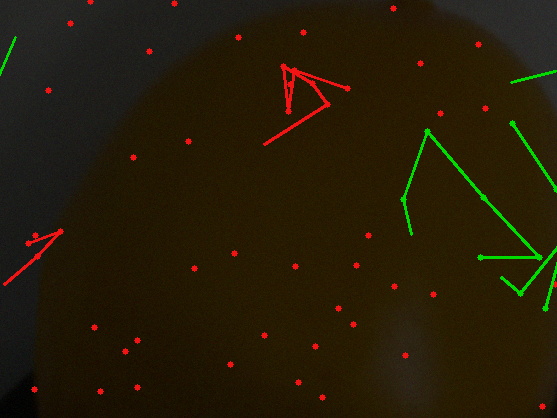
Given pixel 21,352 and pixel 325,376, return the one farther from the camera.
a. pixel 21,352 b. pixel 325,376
a.
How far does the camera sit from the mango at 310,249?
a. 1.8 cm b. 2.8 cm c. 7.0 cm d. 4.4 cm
c.
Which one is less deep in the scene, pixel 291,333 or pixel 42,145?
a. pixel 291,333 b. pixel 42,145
a.
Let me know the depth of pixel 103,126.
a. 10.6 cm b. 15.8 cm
a.
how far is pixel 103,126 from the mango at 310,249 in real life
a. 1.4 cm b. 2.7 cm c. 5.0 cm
c.
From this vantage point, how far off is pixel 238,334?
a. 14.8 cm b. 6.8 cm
b.
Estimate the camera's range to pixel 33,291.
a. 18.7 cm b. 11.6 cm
b.
